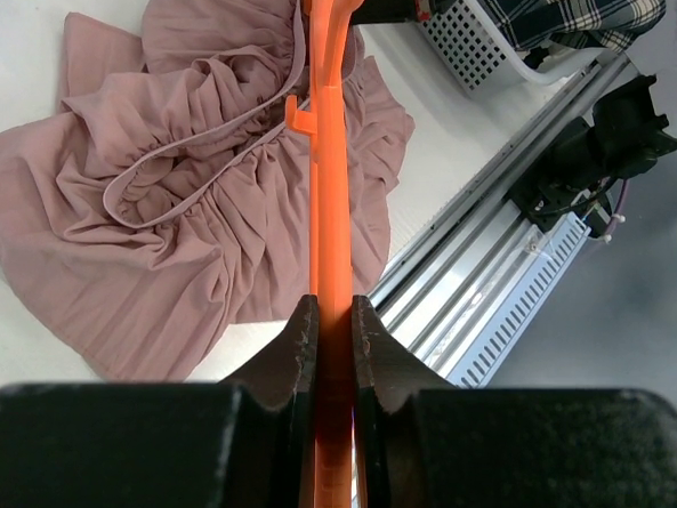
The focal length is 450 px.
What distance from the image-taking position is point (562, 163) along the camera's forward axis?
54.4cm

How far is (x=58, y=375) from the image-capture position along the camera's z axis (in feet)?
1.027

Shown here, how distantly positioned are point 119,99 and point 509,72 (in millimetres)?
381

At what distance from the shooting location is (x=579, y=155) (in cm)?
52.0

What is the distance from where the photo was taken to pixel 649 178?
65.5cm

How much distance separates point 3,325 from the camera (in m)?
0.307

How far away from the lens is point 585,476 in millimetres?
30

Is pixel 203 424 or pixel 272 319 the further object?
pixel 272 319

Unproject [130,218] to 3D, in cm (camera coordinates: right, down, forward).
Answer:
(-15.2, -2.6, 32.3)

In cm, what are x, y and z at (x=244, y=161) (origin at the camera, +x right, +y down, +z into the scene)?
(-7.4, -7.4, 35.0)

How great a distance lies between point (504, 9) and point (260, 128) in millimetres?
287

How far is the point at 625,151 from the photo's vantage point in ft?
1.484

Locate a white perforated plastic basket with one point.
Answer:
[464,54]

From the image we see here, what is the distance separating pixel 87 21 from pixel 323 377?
407mm

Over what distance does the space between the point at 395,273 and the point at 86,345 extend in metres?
0.277

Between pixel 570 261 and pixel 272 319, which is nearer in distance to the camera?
pixel 272 319

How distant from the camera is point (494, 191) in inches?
20.94

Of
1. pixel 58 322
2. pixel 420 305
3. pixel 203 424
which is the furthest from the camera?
pixel 420 305
